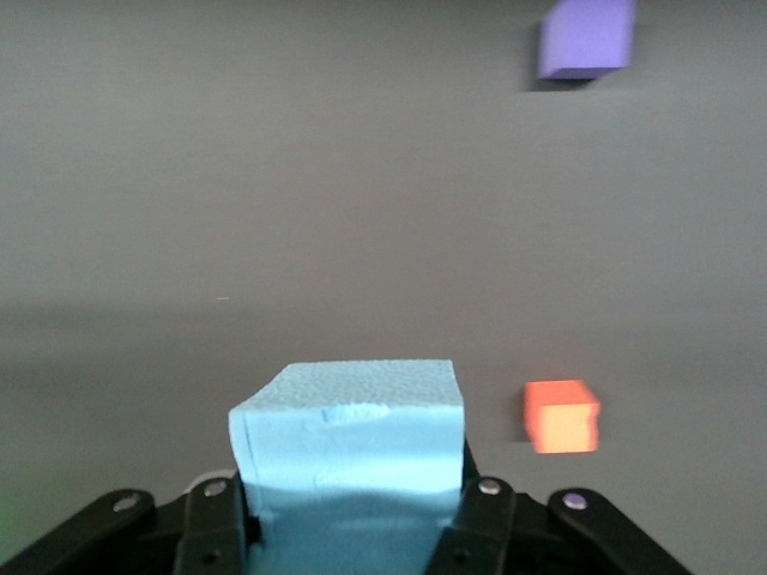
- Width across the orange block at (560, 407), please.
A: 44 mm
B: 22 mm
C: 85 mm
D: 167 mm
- C
